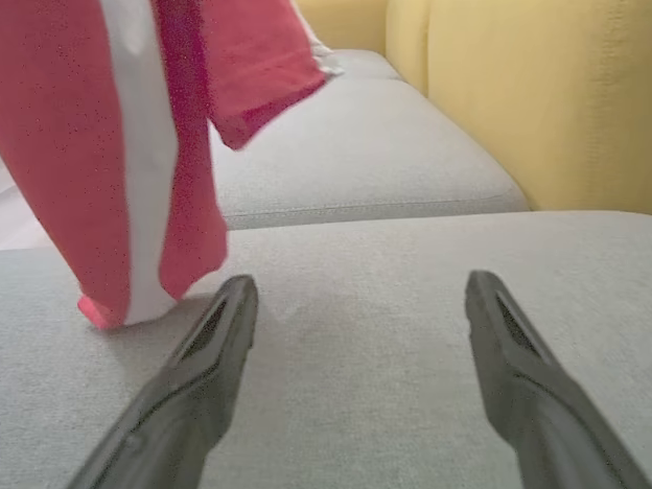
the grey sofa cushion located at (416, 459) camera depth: 23.3 centimetres
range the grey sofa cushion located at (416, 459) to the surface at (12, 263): 40.6 centimetres
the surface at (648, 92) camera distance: 55.4 centimetres
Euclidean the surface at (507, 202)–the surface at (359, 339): 44.6 centimetres
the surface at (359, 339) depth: 31.1 centimetres
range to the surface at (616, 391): 26.0 centimetres
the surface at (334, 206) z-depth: 66.2 centimetres
